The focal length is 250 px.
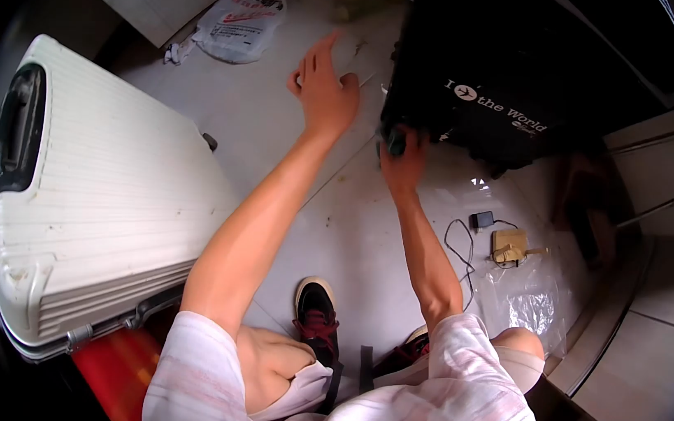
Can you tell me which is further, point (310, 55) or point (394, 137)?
point (394, 137)

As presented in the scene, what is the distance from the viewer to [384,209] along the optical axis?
0.662 metres

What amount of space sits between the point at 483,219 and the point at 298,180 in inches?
22.01

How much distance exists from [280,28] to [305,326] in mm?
925

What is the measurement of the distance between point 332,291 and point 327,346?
152mm

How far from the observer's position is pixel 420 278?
1.377 ft

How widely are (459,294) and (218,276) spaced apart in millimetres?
373

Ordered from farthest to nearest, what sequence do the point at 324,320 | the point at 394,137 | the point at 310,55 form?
1. the point at 324,320
2. the point at 394,137
3. the point at 310,55

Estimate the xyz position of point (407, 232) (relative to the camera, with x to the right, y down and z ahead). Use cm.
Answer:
(12.9, 4.0, 45.1)

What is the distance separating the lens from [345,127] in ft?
1.017

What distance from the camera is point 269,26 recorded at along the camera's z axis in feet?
2.257

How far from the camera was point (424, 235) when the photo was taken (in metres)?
0.432

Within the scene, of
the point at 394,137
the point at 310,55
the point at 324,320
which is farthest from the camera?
the point at 324,320

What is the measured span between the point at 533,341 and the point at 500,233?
0.436 meters

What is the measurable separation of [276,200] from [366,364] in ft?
1.625

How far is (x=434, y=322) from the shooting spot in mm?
370

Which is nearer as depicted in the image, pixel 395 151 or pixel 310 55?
pixel 310 55

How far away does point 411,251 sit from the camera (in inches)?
17.49

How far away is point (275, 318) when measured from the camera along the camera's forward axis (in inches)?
26.51

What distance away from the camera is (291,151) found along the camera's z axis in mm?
290

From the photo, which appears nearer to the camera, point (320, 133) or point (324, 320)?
point (320, 133)

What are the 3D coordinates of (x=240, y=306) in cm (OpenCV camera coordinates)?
(-10.2, 9.9, 23.6)

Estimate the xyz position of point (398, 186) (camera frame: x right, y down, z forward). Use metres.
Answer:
(0.118, -0.045, 0.472)
